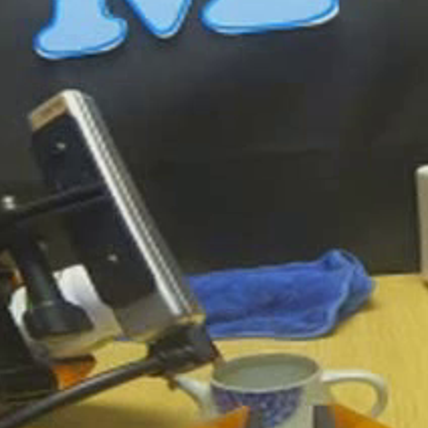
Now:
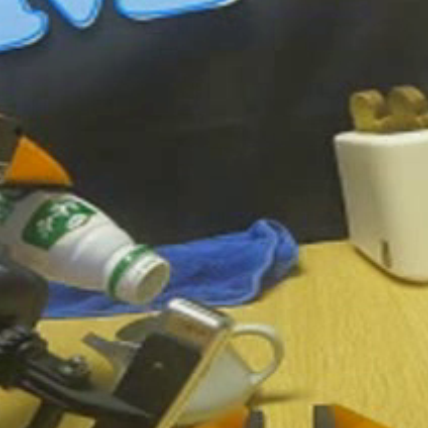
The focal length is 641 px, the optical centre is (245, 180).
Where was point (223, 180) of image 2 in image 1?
[298, 204]
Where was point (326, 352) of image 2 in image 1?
[407, 393]
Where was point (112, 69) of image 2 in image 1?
[191, 83]
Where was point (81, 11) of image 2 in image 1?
[164, 20]
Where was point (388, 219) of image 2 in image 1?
out of view
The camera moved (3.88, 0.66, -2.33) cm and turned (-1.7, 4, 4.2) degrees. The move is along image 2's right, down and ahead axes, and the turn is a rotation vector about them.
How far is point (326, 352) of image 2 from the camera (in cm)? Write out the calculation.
Same point in image 1: (407, 393)
Lens distortion: too large to triangulate
Depth ≈ 43.1 cm
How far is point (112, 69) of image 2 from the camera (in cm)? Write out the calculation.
Same point in image 1: (191, 83)
Lens distortion: too large to triangulate
Depth ≈ 74.9 cm
